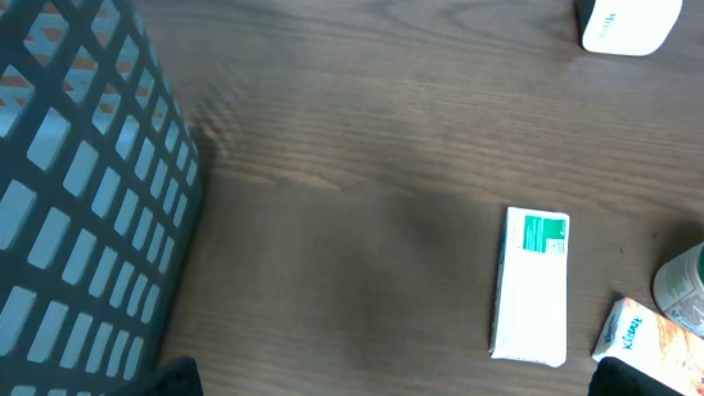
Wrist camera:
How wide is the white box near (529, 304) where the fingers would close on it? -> The real width of the white box near (529, 304) is roughly 5.2 centimeters.
